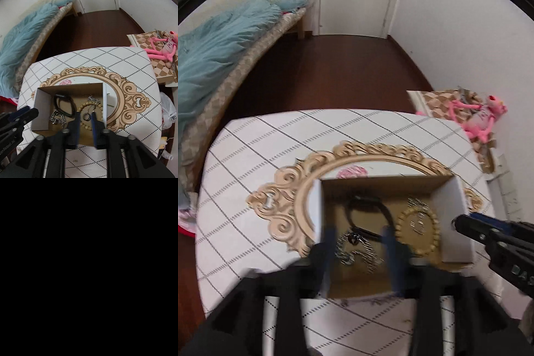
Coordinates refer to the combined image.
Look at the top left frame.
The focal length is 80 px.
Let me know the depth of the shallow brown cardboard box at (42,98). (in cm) Roughly 21.0 cm.
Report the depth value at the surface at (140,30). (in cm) Roughly 82.9 cm.
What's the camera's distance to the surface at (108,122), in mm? Roughly 192 mm.
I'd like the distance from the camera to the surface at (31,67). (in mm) Roughly 359 mm.
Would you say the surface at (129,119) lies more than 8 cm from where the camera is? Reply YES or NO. YES.
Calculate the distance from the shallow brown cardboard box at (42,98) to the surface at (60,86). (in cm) Roughly 7.6 cm.
